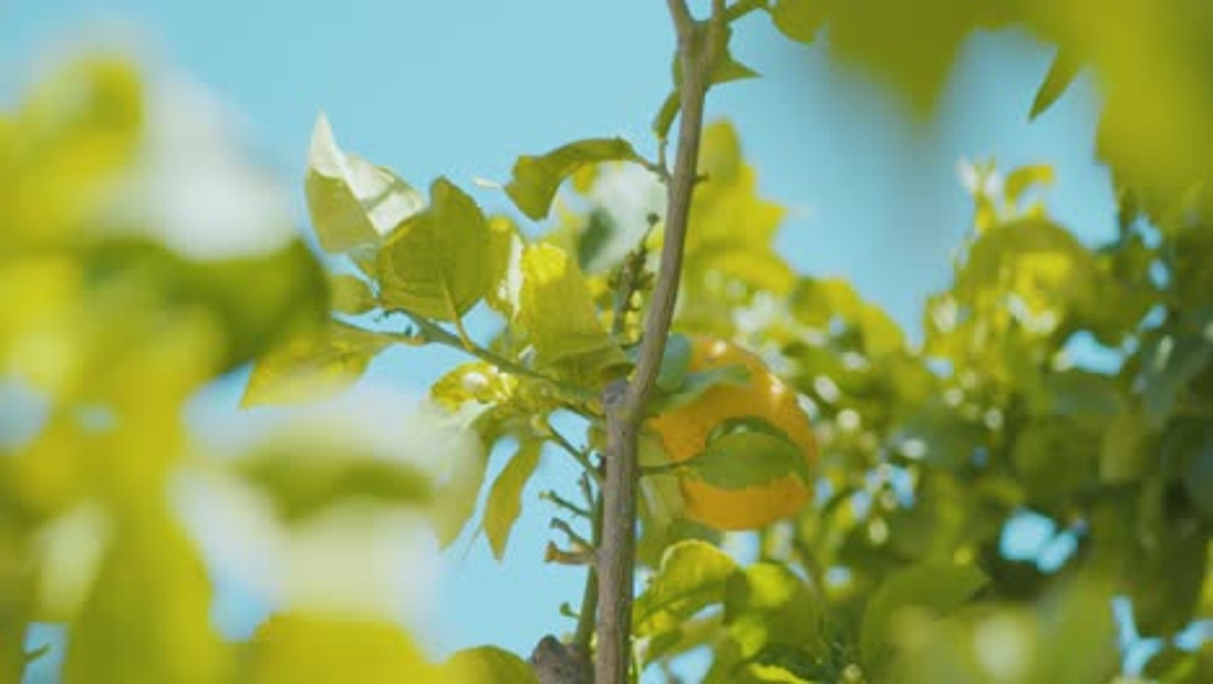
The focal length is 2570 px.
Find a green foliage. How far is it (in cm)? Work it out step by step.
Position in the image: (558, 169)
Edge pixels: (511, 195), (625, 141)
Size in the image = sqrt((625 - 511)**2 + (195 - 141)**2) = 126 px
True size ~ 4.9 cm
Distance = focal length * true size / size in the image = 2570 * 4.9 / 126 = 99.9 cm
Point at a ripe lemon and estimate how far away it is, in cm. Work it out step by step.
Position in the image: (719, 410)
Edge pixels: (719, 340), (750, 527)
Size in the image = sqrt((750 - 719)**2 + (527 - 340)**2) = 190 px
True size ~ 7.6 cm
Distance = focal length * true size / size in the image = 2570 * 7.6 / 190 = 102.8 cm
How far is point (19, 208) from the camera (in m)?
0.496
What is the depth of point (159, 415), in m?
0.486
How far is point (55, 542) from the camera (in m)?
0.497
